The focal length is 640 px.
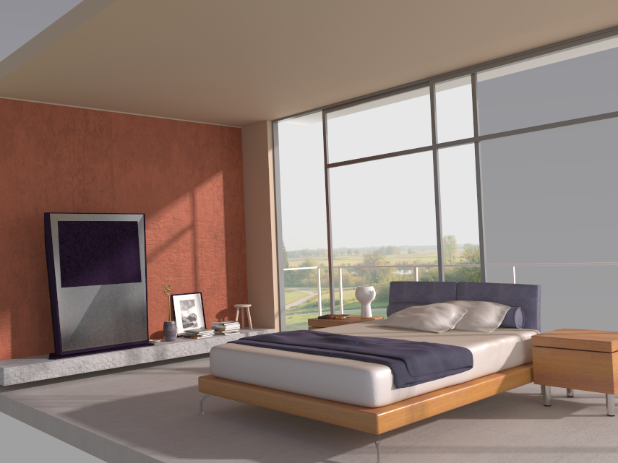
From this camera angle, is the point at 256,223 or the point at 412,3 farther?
the point at 256,223

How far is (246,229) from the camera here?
30.3 ft

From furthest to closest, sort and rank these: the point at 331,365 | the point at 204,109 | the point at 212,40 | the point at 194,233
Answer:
the point at 194,233, the point at 204,109, the point at 212,40, the point at 331,365

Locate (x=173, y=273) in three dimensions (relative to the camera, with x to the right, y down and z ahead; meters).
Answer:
(-1.79, 0.55, 8.40)

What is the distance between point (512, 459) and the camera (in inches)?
155

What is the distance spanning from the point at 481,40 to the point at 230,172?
4348 mm

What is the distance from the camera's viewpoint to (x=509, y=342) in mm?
5155

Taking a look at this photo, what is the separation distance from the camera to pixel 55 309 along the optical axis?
689 cm

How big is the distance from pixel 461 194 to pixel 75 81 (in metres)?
21.5

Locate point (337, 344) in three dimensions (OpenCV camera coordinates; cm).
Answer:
(22, 86, 488)

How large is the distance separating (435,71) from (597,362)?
3413mm

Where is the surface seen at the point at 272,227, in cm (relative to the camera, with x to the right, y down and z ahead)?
(-51, -6, 885)

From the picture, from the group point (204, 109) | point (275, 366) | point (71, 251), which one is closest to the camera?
point (275, 366)

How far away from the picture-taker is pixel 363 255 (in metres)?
26.0

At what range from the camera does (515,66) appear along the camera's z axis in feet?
22.1

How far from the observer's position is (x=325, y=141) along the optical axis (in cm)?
825

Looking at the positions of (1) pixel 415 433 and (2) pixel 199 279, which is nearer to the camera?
(1) pixel 415 433

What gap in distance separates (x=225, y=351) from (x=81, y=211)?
3.39 m

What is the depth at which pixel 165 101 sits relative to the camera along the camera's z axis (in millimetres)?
7569

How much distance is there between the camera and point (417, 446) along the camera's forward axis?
4.27 m

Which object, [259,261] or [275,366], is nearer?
[275,366]

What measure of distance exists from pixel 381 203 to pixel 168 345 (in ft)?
62.9

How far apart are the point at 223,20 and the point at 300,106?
3163 mm
